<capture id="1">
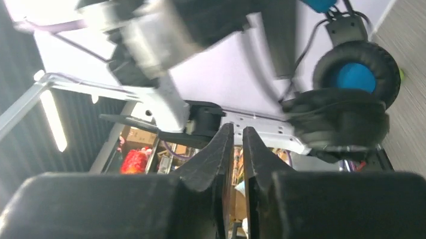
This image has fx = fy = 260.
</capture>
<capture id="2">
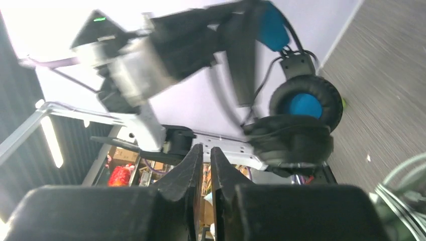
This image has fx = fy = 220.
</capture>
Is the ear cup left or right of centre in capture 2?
right

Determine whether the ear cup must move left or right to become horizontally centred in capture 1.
left

